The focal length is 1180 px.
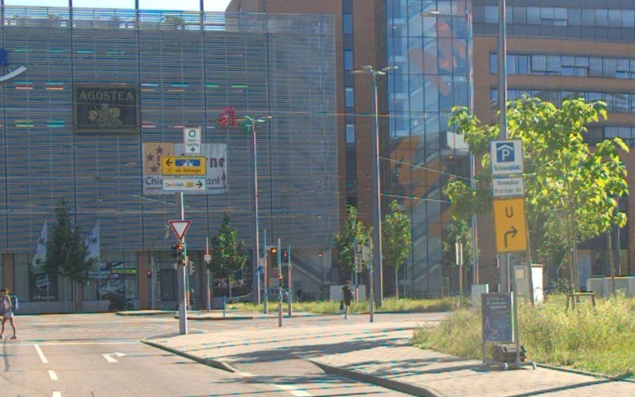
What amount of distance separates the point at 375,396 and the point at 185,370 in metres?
7.70

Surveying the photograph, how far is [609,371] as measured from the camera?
60.9 feet

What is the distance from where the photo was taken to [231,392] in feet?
59.6

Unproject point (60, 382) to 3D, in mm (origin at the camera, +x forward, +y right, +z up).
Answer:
(20487, -4501, -3075)

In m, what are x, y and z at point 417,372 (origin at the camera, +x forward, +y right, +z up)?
(20.71, 1.77, -2.93)

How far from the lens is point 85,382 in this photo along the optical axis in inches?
812

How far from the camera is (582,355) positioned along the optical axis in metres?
21.5

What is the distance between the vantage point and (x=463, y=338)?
2601 cm

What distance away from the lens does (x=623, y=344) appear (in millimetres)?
23244

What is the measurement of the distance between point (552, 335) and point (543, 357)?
2.06 meters

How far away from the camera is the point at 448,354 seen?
24.2 metres

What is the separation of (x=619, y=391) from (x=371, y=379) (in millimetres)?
5970

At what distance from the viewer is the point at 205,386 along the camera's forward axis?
777 inches

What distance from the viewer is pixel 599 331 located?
23.2 metres

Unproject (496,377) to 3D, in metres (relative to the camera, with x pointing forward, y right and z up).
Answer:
(18.92, 2.90, -2.76)
